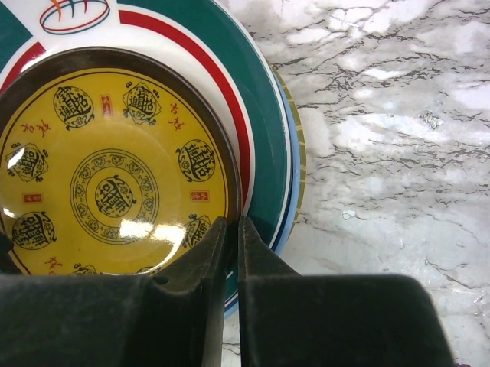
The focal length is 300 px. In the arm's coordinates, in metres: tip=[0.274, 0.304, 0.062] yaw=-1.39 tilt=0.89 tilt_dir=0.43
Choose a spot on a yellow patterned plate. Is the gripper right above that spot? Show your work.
Yellow patterned plate: pixel (119, 173)
Going straight down, the gripper lands at: (258, 214)
Gap right in the image: about -0.068 m
Gap up in the image: about 0.027 m
Image right, in the arm's axes = (cos(yaw), sin(yaw)) = (cos(-1.39), sin(-1.39)) = (0.180, -0.984)
Image up, in the arm's axes = (-sin(yaw), cos(yaw)) = (0.984, 0.180)
Move = gap right * image right + gap up * image up = -0.068 * (0.180, -0.984) + 0.027 * (0.984, 0.180) = (0.014, 0.072) m
New position = tip + move = (0.274, 0.304) + (0.014, 0.072) = (0.288, 0.376) m
Length of the move = sqrt(0.014^2 + 0.072^2) = 0.073 m
Lined up (within 0.02 m)? 0.073 >= 0.02, so no
